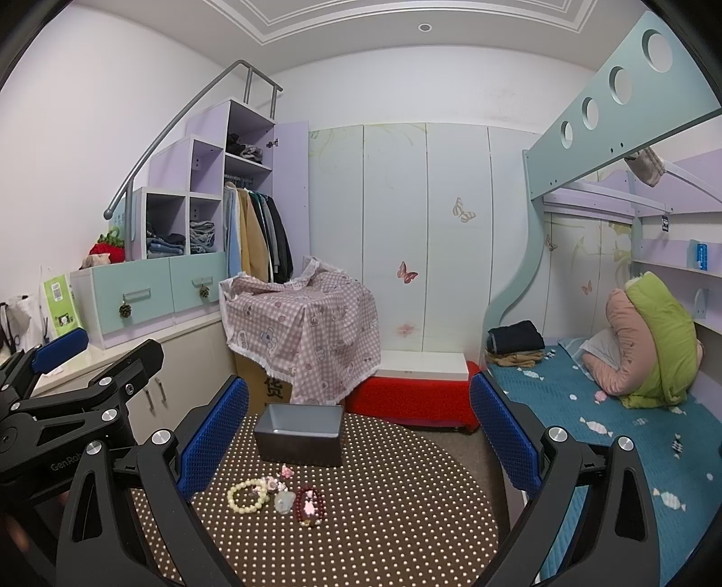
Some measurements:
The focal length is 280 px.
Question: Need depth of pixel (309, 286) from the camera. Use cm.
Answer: around 167.6 cm

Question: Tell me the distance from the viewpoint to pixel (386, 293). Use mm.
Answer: around 1754 mm

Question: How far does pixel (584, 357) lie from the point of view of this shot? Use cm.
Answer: around 112.5 cm

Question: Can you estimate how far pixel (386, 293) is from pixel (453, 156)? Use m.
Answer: around 0.971 m

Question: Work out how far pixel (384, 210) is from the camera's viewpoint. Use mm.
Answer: around 1661 mm

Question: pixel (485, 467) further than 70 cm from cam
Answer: yes

